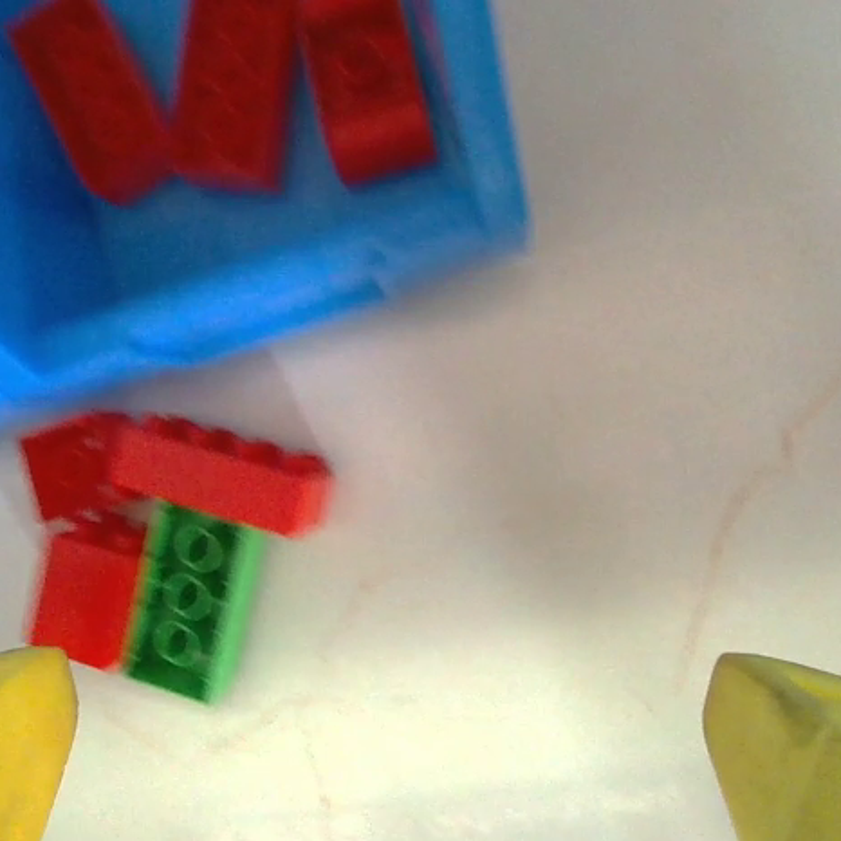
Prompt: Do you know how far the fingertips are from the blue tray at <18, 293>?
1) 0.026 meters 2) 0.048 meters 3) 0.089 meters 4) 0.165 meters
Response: 4

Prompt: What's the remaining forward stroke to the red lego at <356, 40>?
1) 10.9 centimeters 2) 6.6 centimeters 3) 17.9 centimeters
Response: 3

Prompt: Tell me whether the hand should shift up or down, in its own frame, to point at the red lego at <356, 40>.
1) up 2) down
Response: 1

